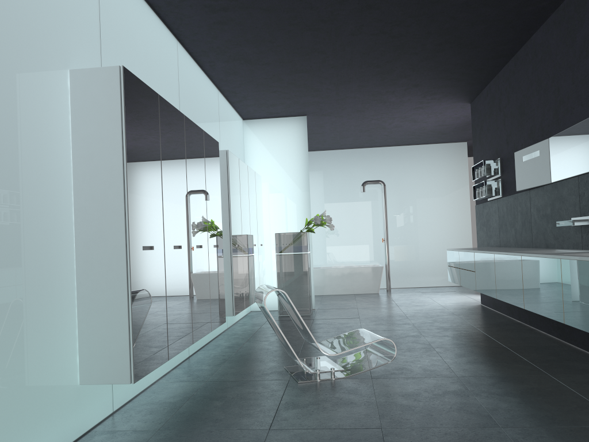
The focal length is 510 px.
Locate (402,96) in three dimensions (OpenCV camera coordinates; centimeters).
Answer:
(190, -238, 899)

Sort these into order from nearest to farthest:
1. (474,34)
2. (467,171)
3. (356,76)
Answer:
(474,34) < (356,76) < (467,171)

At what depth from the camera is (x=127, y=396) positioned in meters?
4.32

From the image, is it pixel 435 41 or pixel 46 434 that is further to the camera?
pixel 435 41

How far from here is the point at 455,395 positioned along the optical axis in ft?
13.4

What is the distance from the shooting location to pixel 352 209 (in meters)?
13.6

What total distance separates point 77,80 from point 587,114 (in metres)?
4.75

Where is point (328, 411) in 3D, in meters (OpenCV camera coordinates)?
(0.25, 1.35, 3.85)

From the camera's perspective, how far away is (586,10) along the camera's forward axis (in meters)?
5.07

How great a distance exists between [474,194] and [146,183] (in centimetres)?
643

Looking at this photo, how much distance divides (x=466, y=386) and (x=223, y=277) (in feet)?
10.1

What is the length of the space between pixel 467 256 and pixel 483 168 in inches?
63.2

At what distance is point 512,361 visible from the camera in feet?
16.9

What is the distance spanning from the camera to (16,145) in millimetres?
2985

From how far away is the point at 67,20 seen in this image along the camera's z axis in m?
3.62

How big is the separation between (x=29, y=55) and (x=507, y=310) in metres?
7.35

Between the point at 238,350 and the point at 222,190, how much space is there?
2.09 metres

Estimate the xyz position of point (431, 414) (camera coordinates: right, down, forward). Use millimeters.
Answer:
(986, 1317, 3680)

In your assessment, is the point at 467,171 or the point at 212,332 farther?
the point at 467,171

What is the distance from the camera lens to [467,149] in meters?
13.4

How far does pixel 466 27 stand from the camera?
6.15 meters

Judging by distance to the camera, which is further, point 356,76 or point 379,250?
point 379,250

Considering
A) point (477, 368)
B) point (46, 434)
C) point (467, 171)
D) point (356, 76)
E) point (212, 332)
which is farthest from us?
point (467, 171)
